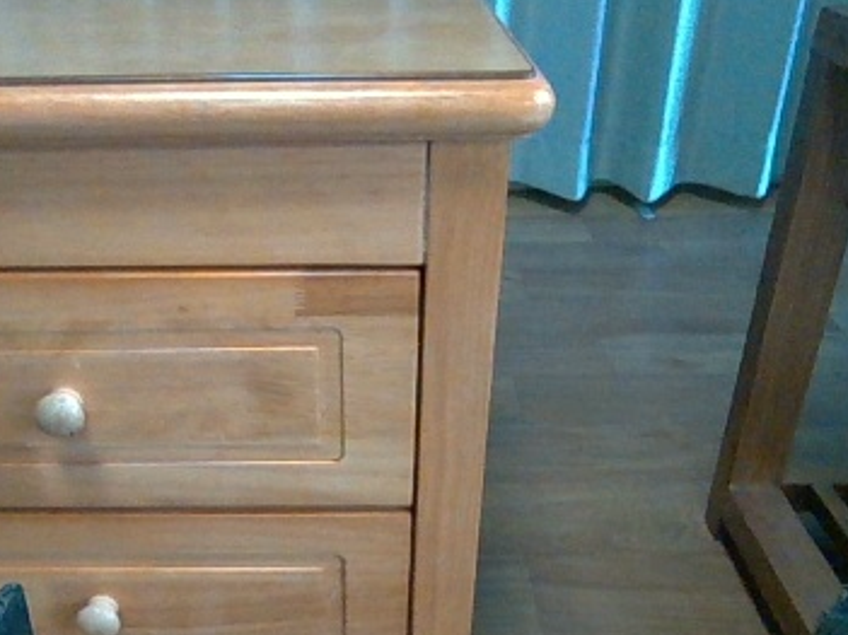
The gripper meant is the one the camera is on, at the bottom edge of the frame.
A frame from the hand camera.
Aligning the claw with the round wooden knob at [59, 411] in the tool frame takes 14.8 centimetres left and 18.2 centimetres down.
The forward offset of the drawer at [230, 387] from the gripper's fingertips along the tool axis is 35.8 centimetres.
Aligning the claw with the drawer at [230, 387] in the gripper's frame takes 6.3 centimetres left and 17.8 centimetres down.
